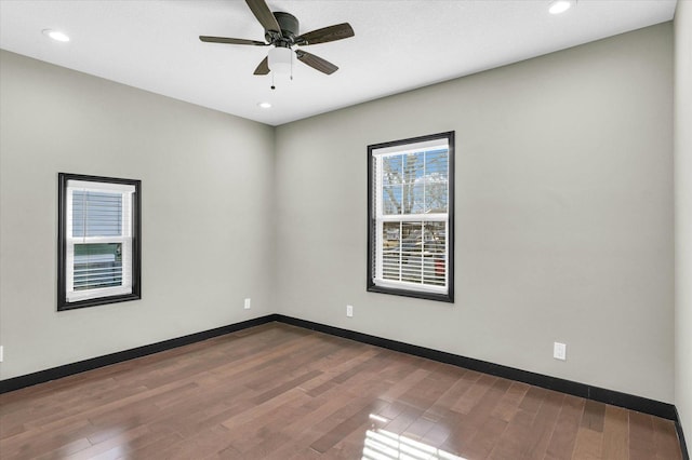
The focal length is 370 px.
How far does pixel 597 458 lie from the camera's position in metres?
2.20

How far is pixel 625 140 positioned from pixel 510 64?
1.15 meters

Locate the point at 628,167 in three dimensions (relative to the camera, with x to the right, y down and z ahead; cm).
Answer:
(210, -46, 278)

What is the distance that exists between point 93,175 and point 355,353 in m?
3.17

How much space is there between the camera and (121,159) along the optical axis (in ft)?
12.4

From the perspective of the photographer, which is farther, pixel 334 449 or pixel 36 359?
pixel 36 359

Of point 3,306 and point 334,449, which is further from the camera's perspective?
point 3,306

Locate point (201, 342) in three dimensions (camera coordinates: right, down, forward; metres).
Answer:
(-1.72, 1.34, 4.44)

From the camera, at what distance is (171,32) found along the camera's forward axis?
278cm

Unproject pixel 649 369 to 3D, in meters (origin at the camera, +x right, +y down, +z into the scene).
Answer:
(2.19, 1.01, 2.70)

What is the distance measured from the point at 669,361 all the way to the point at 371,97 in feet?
11.5

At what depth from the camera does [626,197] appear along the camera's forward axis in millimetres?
2785

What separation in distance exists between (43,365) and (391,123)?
4046 millimetres

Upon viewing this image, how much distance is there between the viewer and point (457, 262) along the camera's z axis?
365 cm

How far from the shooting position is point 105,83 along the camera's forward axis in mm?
3672

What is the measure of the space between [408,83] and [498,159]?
1205mm

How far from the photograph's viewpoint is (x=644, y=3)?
2.43 m

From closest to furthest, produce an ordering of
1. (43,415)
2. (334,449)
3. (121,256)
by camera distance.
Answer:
(334,449), (43,415), (121,256)

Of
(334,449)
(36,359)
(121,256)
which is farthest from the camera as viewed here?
(121,256)

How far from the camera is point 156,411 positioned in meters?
2.75

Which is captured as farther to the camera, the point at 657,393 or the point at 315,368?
the point at 315,368

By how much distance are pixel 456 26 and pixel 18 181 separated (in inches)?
147

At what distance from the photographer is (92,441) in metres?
2.38
